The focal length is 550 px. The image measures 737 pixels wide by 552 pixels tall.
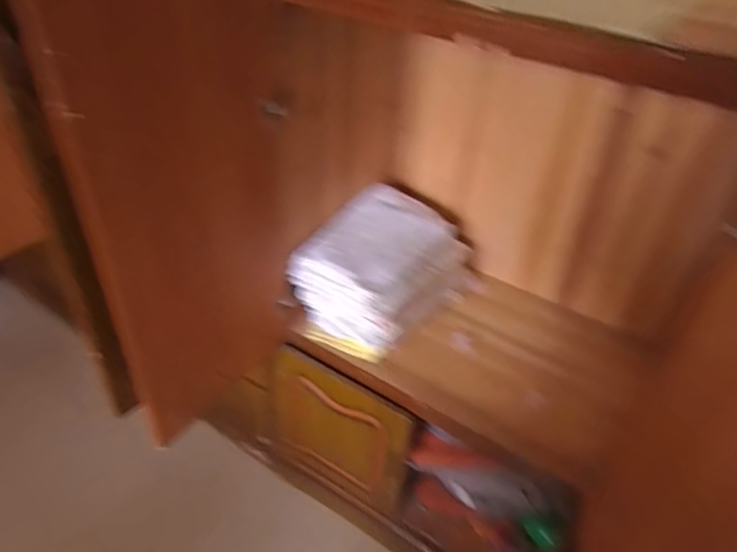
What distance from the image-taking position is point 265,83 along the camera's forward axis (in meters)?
0.881

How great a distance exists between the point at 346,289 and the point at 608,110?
601mm

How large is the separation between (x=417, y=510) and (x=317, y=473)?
0.909 ft

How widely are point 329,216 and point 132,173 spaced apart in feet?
1.511

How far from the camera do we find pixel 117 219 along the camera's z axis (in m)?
0.947

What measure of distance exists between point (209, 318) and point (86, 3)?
740 millimetres

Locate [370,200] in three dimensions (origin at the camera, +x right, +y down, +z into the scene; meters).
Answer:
(0.005, -0.171, 1.249)

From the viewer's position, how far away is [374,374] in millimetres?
1132

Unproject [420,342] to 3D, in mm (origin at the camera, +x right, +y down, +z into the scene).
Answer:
(106, 136, 1136)

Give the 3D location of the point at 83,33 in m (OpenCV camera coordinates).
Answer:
(-0.307, -0.262, 0.597)

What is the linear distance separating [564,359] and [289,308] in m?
0.589

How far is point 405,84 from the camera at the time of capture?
1.121m

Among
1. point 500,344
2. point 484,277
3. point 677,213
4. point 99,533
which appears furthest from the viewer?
point 99,533

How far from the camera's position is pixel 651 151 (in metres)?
1.027

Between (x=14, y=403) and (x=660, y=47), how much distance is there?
214.5 centimetres

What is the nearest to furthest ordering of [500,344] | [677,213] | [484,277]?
[677,213]
[500,344]
[484,277]

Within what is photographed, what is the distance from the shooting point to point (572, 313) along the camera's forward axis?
125.8 centimetres

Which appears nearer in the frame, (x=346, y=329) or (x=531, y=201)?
(x=346, y=329)

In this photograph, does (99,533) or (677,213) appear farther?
(99,533)

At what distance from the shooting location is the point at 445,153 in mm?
1243

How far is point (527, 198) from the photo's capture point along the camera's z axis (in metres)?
1.232

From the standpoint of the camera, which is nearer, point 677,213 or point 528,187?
point 677,213

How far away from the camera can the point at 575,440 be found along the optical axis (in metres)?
1.027
